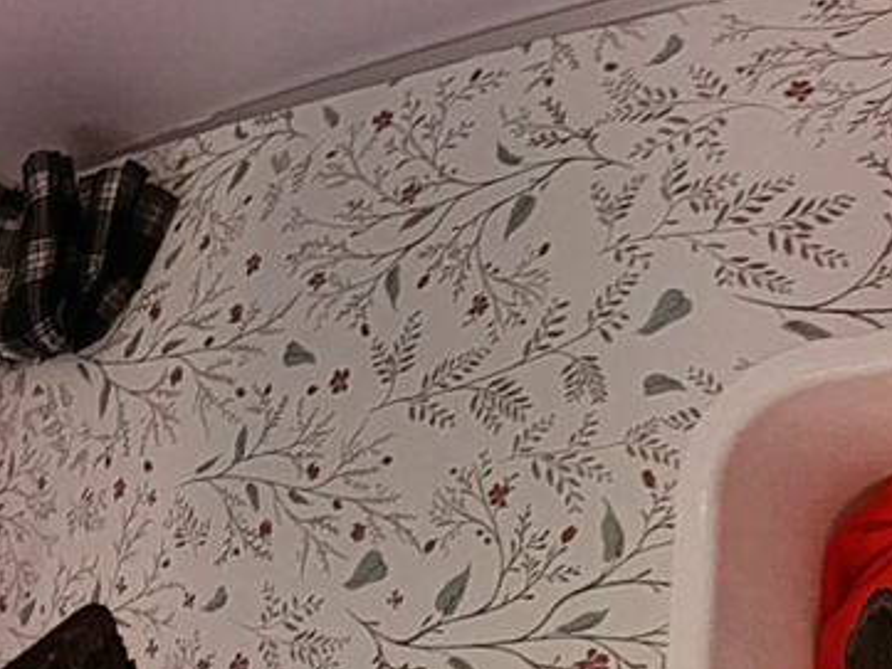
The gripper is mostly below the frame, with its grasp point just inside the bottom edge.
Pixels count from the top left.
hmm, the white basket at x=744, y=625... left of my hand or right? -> Right for the white basket at x=744, y=625.
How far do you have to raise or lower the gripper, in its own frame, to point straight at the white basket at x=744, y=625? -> It's 4.3 in down in the gripper's frame.
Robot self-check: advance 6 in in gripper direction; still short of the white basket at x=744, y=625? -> No
